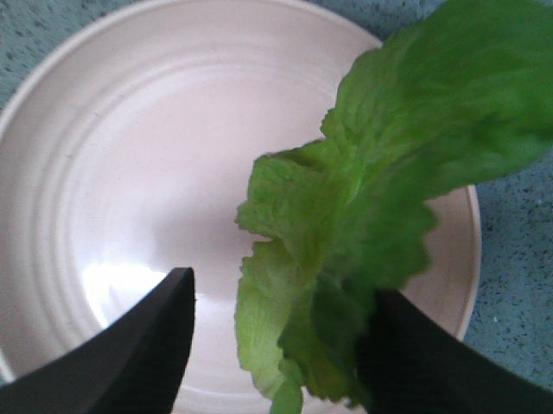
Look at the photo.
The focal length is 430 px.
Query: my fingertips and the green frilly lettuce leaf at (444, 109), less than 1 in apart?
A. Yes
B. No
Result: B.
